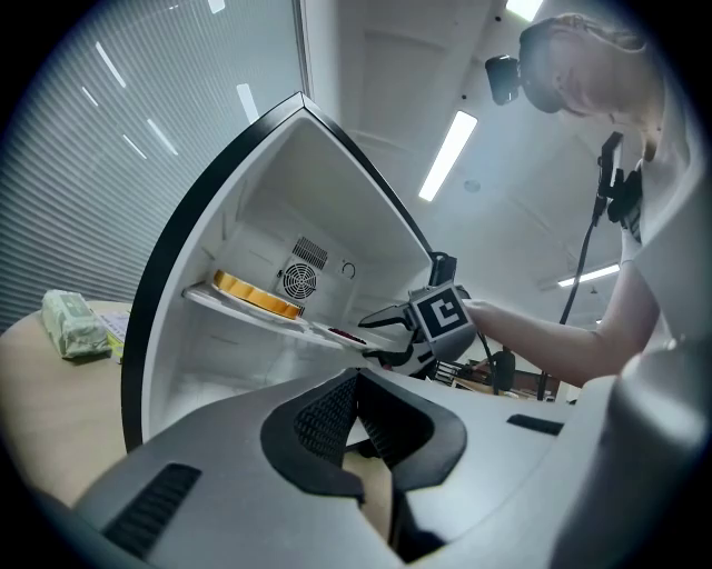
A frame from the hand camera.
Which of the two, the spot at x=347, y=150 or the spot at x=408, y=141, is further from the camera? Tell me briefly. The spot at x=408, y=141 is the farther one.
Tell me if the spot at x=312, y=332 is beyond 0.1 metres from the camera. yes
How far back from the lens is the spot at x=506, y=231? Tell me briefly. About 2.390 metres from the camera.
